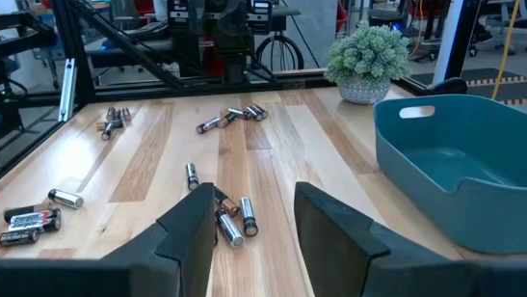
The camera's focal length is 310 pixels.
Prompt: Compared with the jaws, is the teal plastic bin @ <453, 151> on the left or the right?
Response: Right.

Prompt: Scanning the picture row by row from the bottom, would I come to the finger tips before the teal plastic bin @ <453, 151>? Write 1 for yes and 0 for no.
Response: 1.

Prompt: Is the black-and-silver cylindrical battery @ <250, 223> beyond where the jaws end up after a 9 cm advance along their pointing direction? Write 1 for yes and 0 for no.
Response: 1

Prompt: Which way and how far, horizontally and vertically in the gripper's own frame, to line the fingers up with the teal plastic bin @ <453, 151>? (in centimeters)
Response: Right 29.9 cm, down 10.2 cm.

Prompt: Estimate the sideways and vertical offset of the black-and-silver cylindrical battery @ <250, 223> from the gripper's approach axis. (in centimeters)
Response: Right 1.6 cm, down 13.1 cm.

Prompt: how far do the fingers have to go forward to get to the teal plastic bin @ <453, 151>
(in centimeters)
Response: 29.3 cm.

